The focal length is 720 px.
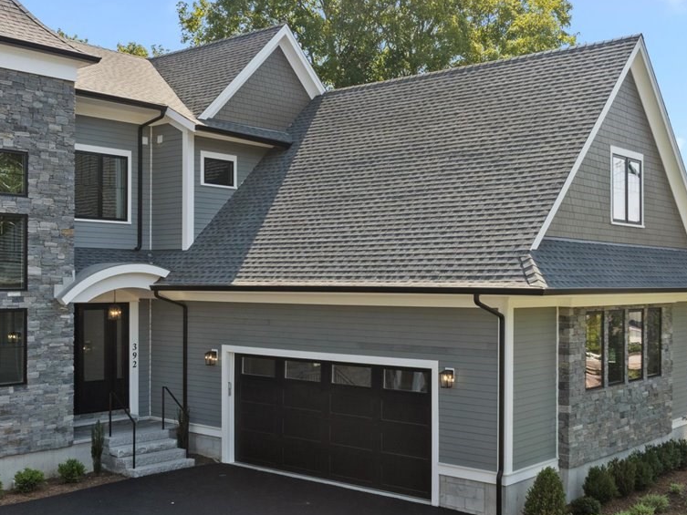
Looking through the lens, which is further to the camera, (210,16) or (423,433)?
(210,16)

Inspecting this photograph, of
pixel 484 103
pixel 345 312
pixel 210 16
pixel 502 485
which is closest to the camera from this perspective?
pixel 502 485

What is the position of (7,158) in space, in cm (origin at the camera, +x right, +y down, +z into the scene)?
(-558, -165, 1232)

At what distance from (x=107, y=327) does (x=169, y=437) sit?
2552 mm

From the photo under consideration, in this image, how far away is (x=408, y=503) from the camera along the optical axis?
11.2m

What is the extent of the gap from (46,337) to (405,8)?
21668mm

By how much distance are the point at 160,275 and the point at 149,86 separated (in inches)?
200

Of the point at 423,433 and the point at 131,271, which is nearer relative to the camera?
the point at 423,433

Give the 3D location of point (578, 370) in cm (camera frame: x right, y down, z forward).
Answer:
(383, 184, 1163)

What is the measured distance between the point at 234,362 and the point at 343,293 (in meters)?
3.30

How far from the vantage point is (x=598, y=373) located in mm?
12296

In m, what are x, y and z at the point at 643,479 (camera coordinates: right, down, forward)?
(5.23, 3.88, 12.34)

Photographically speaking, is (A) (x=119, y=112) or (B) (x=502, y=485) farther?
(A) (x=119, y=112)

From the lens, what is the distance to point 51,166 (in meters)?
12.7

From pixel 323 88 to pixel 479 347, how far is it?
10.4 m

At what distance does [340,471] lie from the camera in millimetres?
12288

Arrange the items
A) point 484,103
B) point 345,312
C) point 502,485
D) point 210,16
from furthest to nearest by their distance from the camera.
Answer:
point 210,16
point 484,103
point 345,312
point 502,485

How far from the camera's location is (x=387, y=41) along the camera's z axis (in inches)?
1181

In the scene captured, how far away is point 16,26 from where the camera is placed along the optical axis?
41.1ft

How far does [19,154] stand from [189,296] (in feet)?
12.8

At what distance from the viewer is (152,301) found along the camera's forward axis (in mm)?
14989

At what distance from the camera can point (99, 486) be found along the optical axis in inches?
478

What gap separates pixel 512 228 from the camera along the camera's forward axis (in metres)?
11.2
